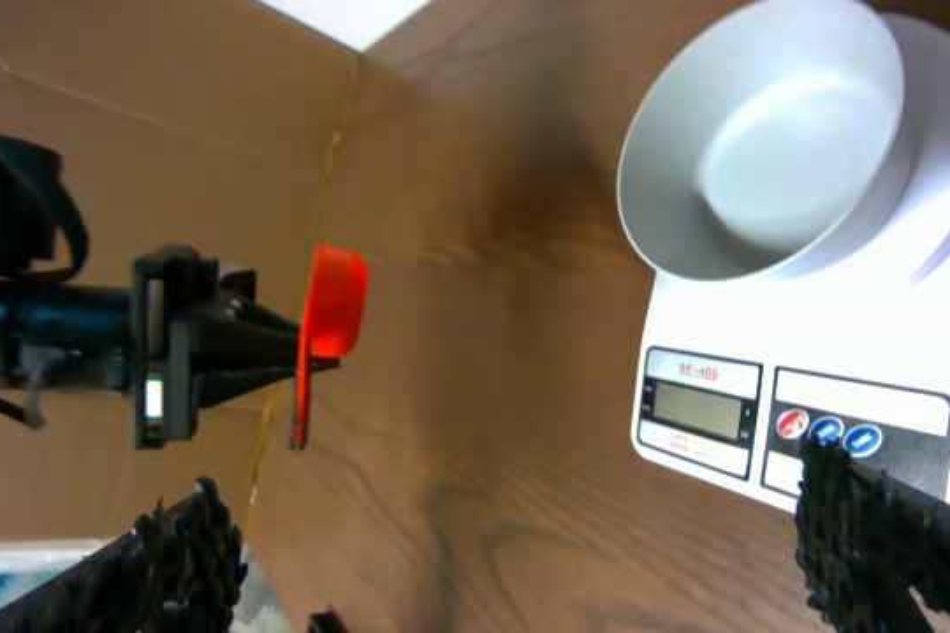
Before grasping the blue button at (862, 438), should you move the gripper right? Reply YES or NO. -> YES.
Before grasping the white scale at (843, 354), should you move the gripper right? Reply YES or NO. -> YES.
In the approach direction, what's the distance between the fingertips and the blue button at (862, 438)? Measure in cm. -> 11.5 cm.
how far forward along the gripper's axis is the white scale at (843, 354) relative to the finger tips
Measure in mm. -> 137 mm.
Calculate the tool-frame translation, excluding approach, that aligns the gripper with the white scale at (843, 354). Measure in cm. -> 14.4 cm to the right, then 4.2 cm down.
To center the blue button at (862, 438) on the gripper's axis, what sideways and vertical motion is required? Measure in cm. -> 14.6 cm to the right, then 6.9 cm down.
